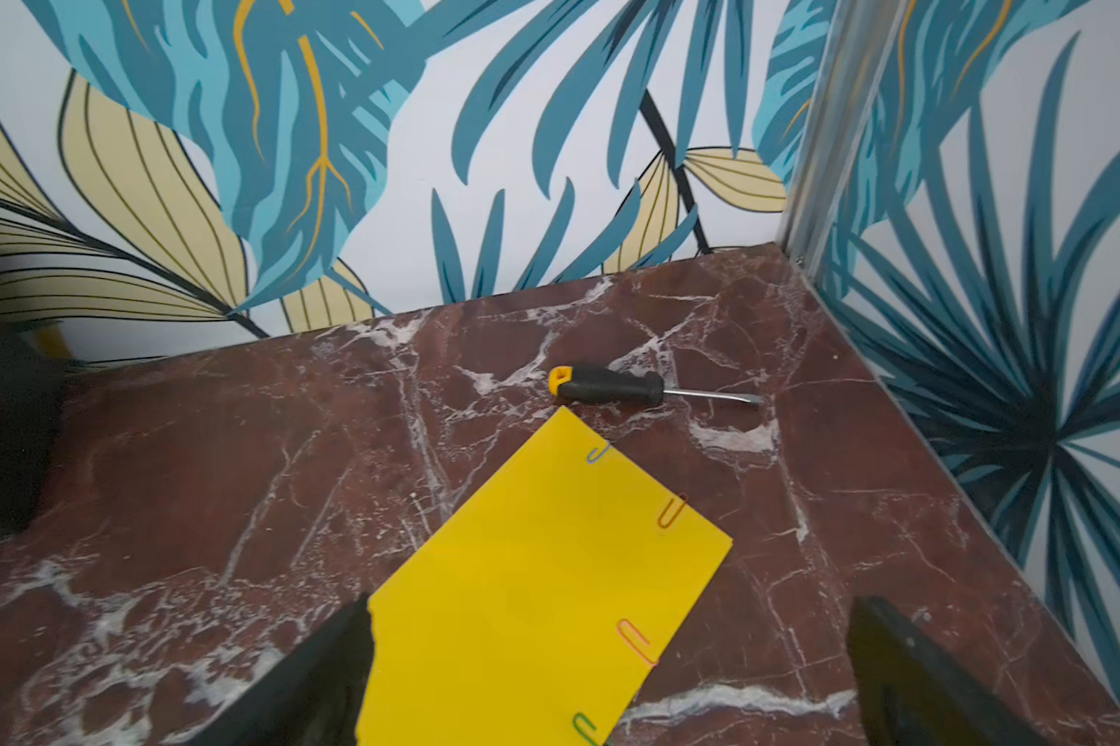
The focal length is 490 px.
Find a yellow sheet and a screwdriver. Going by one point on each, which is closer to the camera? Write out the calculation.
Yellow sheet: pixel (527, 618), depth ≈ 28.6 cm
Screwdriver: pixel (589, 385), depth ≈ 36.5 cm
Depths: 28.6 < 36.5
Closer to the camera: yellow sheet
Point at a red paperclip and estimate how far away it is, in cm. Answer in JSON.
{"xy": [647, 645], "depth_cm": 27.6}
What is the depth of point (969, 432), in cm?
36.4
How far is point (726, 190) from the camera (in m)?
0.47
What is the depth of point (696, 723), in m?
0.25
